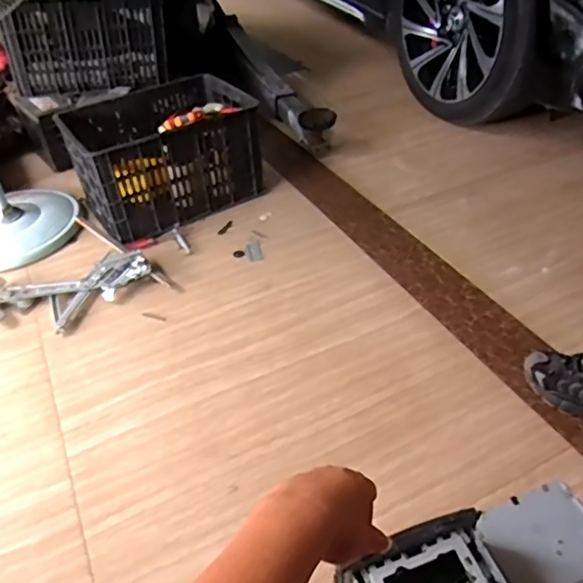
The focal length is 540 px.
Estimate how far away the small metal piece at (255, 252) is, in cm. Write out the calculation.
Edge pixels: (250, 241), (256, 261)
Actual size ≈ 5.8 cm
Size in the image = √((256 - 250)² + (261 - 241)²) = 21 px
Distance from the camera = focal length · actual size / size in the image = 540 · 5.8 / 21 = 149.1 cm
